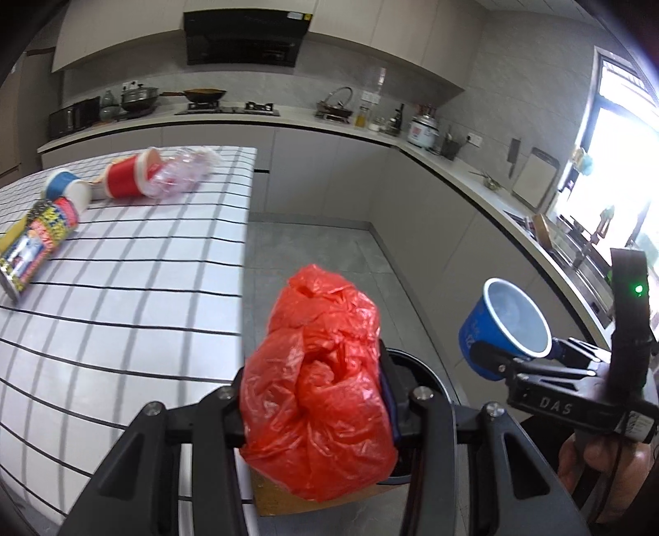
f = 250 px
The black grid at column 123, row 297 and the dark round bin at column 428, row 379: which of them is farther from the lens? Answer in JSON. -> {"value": "dark round bin"}
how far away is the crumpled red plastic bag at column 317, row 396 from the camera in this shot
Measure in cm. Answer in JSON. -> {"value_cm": 8}
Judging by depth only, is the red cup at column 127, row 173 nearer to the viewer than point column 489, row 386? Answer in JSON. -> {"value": true}
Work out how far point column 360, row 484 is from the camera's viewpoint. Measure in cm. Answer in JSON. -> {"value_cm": 6}
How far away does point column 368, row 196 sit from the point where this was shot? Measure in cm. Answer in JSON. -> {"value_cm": 189}
